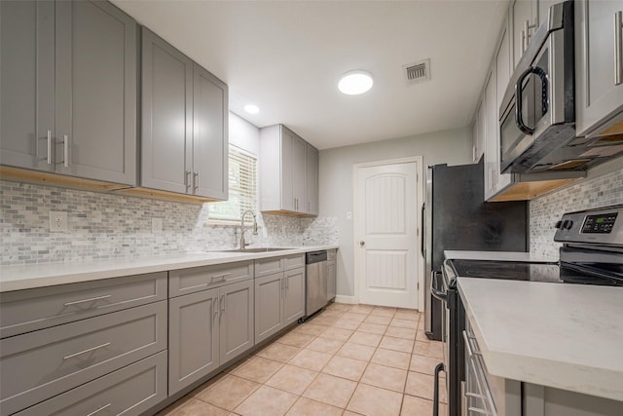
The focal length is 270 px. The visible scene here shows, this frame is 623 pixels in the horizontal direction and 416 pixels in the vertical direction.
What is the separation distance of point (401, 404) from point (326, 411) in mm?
462

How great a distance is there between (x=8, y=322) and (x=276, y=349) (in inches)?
72.4

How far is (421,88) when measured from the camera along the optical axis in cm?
245

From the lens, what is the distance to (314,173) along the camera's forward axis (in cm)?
413

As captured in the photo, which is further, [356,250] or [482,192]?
[356,250]

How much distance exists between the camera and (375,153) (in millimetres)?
3906

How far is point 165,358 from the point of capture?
1521 millimetres

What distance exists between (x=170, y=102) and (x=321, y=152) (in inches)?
104

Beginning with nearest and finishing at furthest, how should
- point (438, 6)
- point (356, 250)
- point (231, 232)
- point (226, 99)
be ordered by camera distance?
1. point (438, 6)
2. point (226, 99)
3. point (231, 232)
4. point (356, 250)

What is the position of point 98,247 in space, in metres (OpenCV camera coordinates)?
(-1.31, 0.25, 1.69)

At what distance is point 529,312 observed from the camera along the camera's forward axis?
61 centimetres

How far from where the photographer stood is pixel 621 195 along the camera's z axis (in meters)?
1.05

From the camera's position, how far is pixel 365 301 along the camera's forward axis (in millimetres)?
3861

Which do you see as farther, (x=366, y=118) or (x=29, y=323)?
(x=366, y=118)

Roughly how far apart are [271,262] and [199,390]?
1.07m

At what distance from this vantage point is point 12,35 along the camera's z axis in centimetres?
118

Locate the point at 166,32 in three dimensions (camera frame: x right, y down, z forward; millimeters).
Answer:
(-933, -1131, 1772)

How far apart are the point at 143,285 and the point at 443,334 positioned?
1.89 metres

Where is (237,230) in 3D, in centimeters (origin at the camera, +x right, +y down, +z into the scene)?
(-80, 24, 296)

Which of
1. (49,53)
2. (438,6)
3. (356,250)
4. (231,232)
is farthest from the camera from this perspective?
(356,250)

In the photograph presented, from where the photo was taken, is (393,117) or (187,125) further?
(393,117)

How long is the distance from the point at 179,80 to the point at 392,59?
1.56 m

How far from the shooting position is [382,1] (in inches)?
60.6
